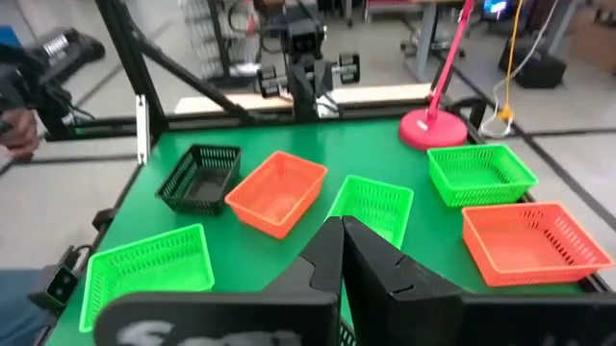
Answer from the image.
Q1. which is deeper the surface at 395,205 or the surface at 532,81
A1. the surface at 532,81

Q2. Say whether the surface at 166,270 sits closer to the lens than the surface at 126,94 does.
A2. yep

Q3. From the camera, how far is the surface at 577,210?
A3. approx. 1.63 metres

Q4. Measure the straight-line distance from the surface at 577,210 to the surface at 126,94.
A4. approx. 3.28 metres

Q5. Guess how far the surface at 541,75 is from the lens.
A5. approx. 2.64 metres

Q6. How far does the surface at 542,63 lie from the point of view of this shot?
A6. approx. 2.59 metres

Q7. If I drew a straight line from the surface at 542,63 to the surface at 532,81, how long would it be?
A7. approx. 0.15 metres

